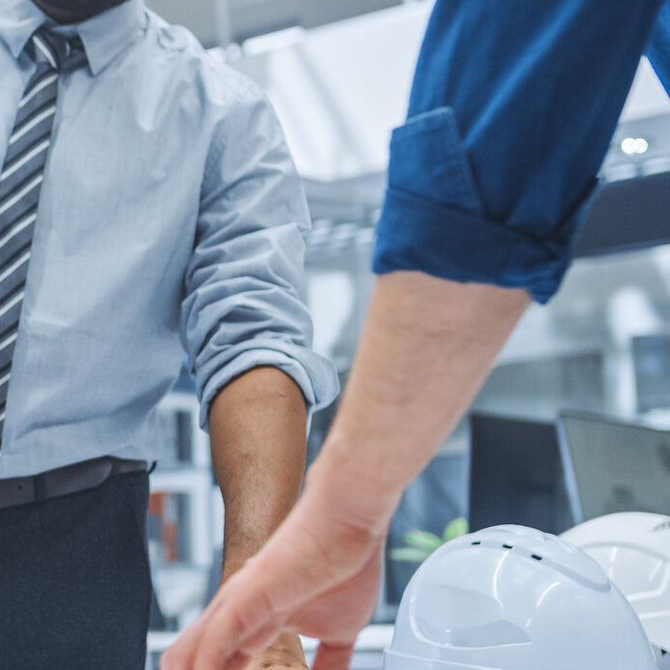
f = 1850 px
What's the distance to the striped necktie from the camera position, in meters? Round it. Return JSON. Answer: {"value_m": 2.0}
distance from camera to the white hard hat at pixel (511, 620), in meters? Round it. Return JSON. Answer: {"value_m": 1.7}
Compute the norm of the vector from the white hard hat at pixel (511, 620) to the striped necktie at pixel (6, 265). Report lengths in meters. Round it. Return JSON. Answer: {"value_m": 0.7}
